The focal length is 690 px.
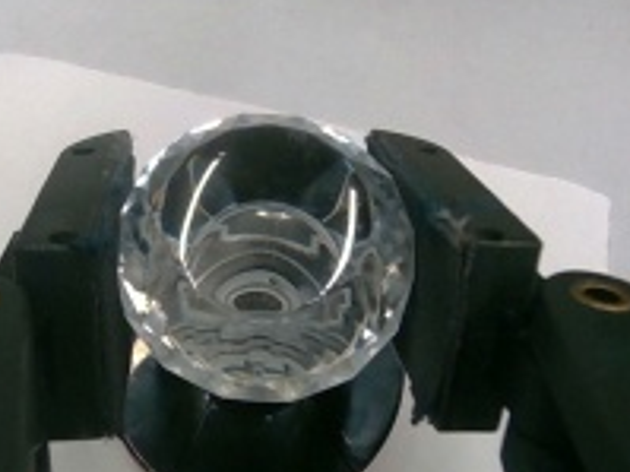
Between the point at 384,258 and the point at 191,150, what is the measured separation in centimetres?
3.3

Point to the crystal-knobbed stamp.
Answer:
(264, 258)

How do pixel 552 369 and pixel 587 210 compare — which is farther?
pixel 587 210

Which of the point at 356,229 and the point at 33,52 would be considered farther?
the point at 33,52

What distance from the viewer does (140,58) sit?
0.162m

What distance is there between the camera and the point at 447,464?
5.21 inches

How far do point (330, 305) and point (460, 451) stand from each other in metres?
0.059

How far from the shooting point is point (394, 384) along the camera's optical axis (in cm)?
12.1

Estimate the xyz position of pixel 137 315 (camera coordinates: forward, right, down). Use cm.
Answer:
(8.7, -2.3, 1.0)

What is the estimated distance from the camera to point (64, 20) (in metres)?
0.164

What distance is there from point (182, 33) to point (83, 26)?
0.080 feet

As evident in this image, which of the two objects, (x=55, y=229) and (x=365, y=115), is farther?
(x=365, y=115)

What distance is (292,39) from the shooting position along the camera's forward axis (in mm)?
171

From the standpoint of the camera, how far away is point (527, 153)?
0.543ft

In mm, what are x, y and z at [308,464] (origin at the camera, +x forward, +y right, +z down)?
(113, -1, 37)

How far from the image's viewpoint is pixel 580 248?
0.514 ft

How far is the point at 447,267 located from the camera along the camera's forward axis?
0.086 metres
